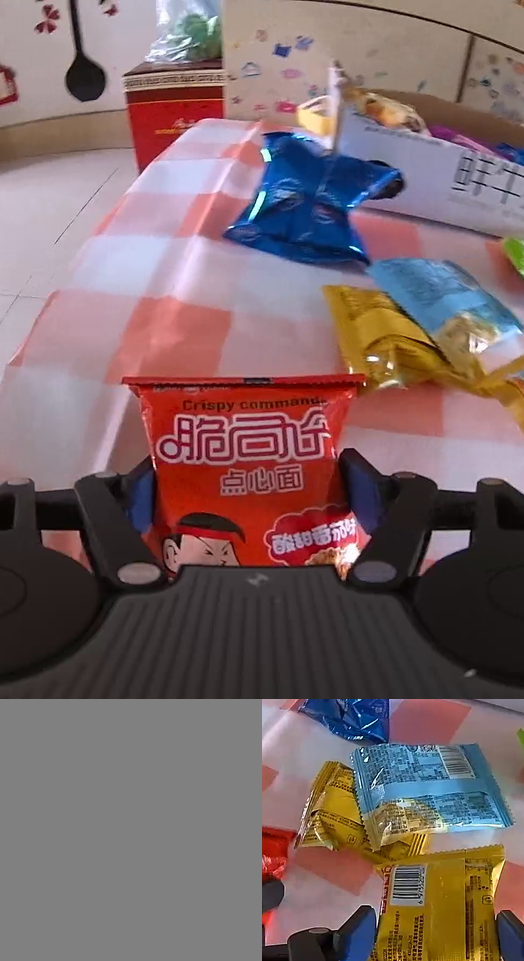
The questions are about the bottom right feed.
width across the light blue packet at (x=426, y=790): 85 millimeters
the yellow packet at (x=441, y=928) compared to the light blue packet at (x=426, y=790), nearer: the yellow packet
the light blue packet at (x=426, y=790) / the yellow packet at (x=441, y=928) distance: 95 millimeters
